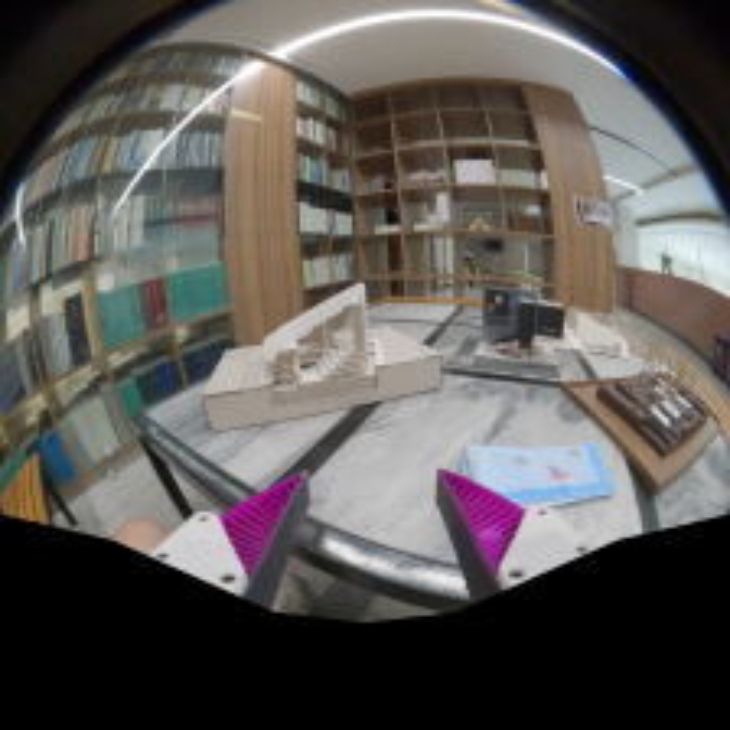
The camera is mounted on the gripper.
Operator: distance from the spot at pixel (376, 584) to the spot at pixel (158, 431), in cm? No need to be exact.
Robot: 59 cm.
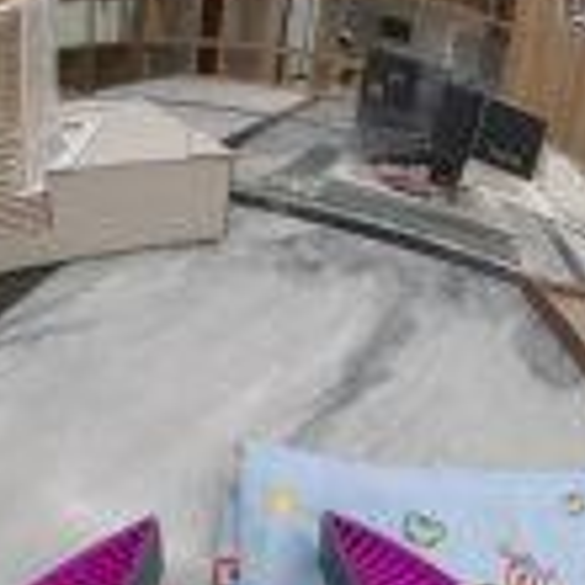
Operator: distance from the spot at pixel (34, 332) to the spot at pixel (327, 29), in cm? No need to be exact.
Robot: 273 cm.
